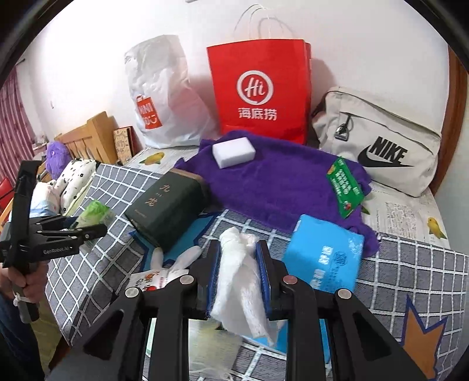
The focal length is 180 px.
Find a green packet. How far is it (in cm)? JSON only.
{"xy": [349, 193], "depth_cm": 26.0}
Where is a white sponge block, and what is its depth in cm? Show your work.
Pixel: (236, 151)
Edge pixels: (214, 157), (253, 146)
Apparent span = sqrt((253 - 214)**2 + (157 - 146)**2) = 41 px
Physical span ~ 8.7 cm
Distance = focal length * physical span / apparent span = 180 * 8.7 / 41 = 38.2 cm
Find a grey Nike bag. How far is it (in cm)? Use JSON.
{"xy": [365, 129], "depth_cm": 28.6}
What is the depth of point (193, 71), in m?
0.466
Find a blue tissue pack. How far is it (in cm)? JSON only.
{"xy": [323, 254], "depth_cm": 16.7}
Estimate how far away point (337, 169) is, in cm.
30.9
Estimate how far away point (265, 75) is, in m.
0.319
